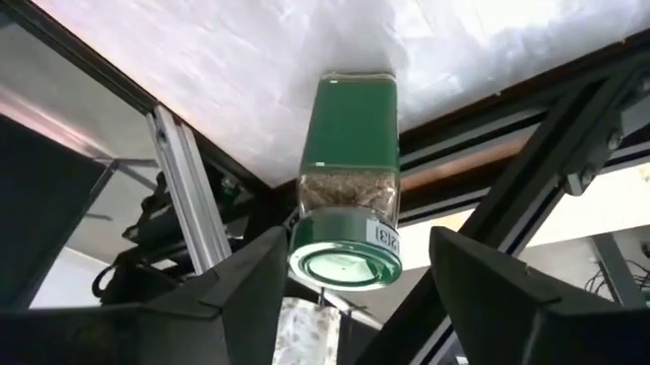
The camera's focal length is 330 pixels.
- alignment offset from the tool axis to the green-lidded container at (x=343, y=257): left 6 millimeters, then down 11 millimeters
